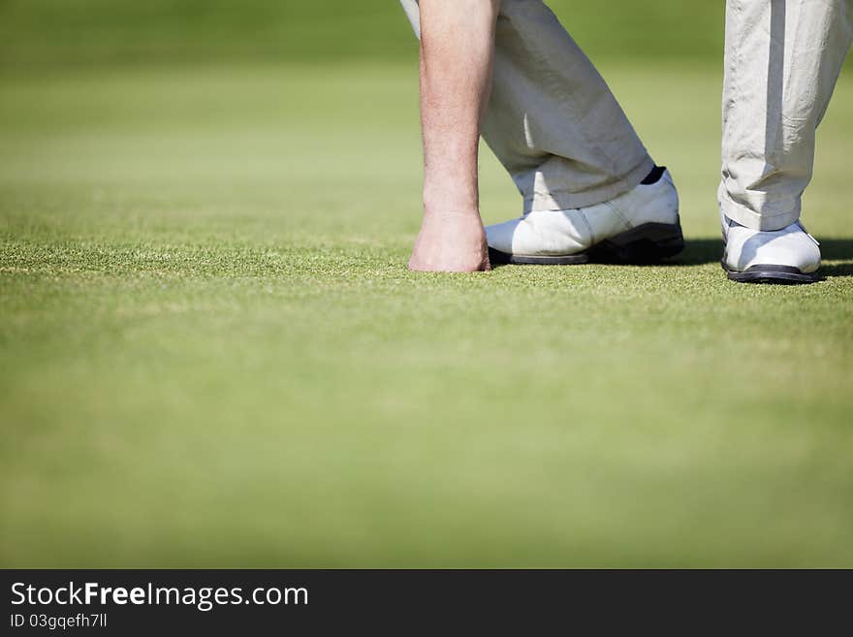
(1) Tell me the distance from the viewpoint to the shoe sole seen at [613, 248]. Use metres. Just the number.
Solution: 2.23
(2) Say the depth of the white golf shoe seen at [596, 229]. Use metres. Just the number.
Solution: 2.19
